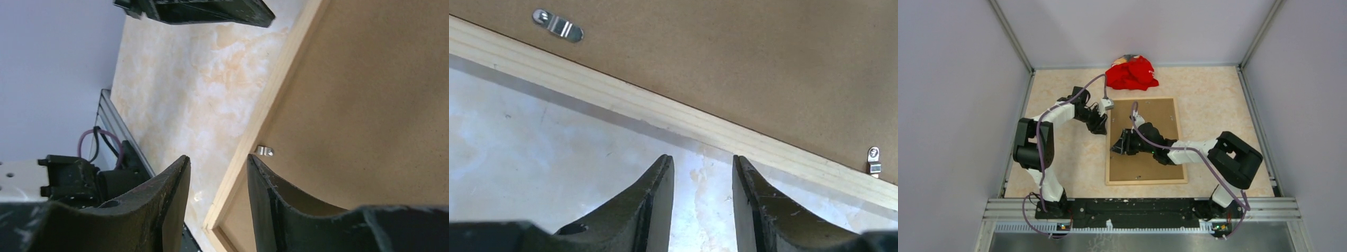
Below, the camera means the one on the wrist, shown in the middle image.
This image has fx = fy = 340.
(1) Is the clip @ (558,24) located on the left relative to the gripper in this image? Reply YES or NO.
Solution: YES
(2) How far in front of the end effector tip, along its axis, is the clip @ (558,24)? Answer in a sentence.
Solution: The forward distance from the fingertips along the gripper's pointing direction to the clip @ (558,24) is 5.7cm.
